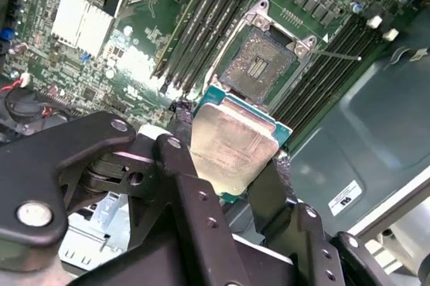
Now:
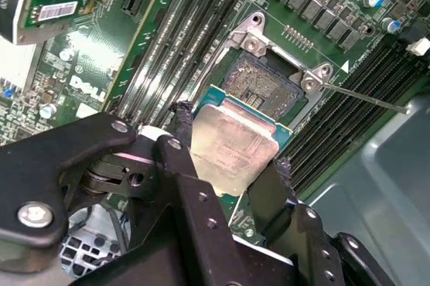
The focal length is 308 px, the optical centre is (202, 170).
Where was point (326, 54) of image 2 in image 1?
[312, 29]
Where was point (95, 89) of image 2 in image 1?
[146, 56]
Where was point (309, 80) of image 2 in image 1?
[300, 47]
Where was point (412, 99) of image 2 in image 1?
[374, 62]
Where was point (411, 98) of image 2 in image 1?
[373, 61]
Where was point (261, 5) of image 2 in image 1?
out of view
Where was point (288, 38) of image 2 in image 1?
[285, 17]
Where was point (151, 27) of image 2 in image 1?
[192, 9]
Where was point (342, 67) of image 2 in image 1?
[323, 38]
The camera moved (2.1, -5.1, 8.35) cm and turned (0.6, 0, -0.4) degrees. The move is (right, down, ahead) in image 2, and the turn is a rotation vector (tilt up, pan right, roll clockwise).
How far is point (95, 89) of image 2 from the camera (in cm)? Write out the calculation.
In image 1: (146, 56)
Lens distortion: small
Corrected for the turn = (146, 56) rotated by (-0.6, 0, 0.4) degrees = (147, 59)
Disparity in x = 147 - 95 = 52 px
Pixels from centre = 147 - 202 = -55 px
Depth = (focal length * move right - pixels from centre * move ahead) / disparity = (308 * 2.1 - (-55) * 8.35) / 52 = (646.8 - (-459.25)) / 52 = 1106.05 / 52 = 21.3 cm
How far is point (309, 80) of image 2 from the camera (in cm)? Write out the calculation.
In image 1: (300, 47)
Lens distortion: small
Corrected for the turn = (300, 47) rotated by (-0.6, 0, 0.4) degrees = (300, 51)
Disparity in y = 51 - 80 = -29 px
Pixels from centre = 51 - 170 = -119 px
Depth = (focal length * move down - pixels from centre * move ahead) / disparity = (308 * (-5.1) - (-119) * 8.35) / (-29) = (-1570.8 - (-993.65)) / (-29) = -577.15 / (-29) = 19.9 cm
